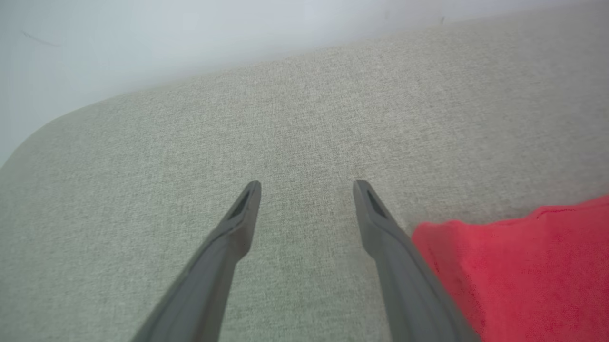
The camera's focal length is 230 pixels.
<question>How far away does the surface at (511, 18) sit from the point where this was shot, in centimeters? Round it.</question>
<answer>About 19 centimeters</answer>
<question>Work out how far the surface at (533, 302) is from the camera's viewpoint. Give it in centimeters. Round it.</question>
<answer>About 10 centimeters</answer>
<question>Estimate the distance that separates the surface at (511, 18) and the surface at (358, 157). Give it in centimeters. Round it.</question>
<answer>About 21 centimeters</answer>
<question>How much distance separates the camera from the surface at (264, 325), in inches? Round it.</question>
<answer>About 4 inches</answer>
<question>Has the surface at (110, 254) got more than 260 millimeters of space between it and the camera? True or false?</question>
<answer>False</answer>
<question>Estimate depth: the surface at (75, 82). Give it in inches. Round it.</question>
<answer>About 12 inches</answer>
